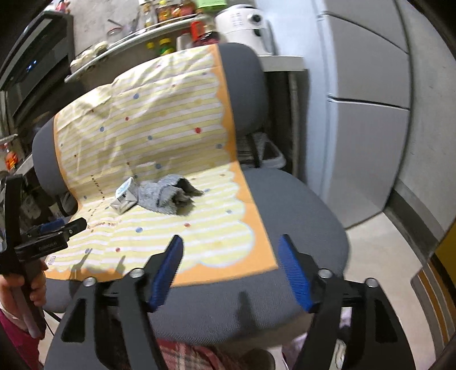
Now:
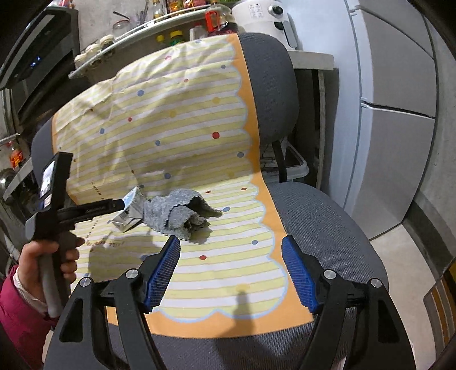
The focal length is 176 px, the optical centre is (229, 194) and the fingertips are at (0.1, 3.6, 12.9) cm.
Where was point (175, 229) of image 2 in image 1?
[165, 205]
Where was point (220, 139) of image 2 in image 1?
[202, 133]
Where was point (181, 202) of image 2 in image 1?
[169, 183]
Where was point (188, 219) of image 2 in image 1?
[175, 194]
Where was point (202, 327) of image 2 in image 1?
[186, 275]
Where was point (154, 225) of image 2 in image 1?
[147, 205]
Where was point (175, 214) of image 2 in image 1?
[165, 192]
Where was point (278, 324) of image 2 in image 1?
[247, 270]
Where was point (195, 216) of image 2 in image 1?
[181, 192]
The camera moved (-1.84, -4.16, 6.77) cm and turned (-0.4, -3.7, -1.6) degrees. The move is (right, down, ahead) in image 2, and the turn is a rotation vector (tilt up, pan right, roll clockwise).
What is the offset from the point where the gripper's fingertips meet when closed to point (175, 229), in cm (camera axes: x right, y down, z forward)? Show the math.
Match in image 1: (165, 205)
Lens distortion: small
Corrected for the turn = (165, 205) rotated by (0.4, 3.7, 1.6) degrees = (177, 202)
Shift in y = 202 - 229 = -27 px
Pixels from centre = 202 - 194 = 8 px
Depth = (focal length · move down - pixels from centre · move ahead) / shift = (176 · (-4.16) - 8 · 6.77) / (-27) = (-732.16 - 54.16) / (-27) = -786.32 / (-27) = 29.1 cm
Right of the camera ≈ -9.3 cm
Down from the camera ≈ 6.2 cm
Offset = (right, down, depth) - fingertips = (-9.3, 6.2, 29.1) - (0.1, 3.6, 12.9) = (-9.4, 2.6, 16.2) cm
Between the fingers? no
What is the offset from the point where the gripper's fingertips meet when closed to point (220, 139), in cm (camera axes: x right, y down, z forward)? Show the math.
Match in image 1: (202, 133)
Lens distortion: small
Corrected for the turn = (202, 133) rotated by (0.4, 3.7, 1.6) degrees = (215, 132)
Shift in y = 132 - 139 = -7 px, too small to triangulate
Estimated depth ≈ 35.0 cm
Right of the camera ≈ -1.9 cm
Down from the camera ≈ -11.3 cm
Offset = (right, down, depth) - fingertips = (-1.9, -11.3, 35.0) - (0.1, 3.6, 12.9) = (-2.0, -14.9, 22.1) cm
Between the fingers? no
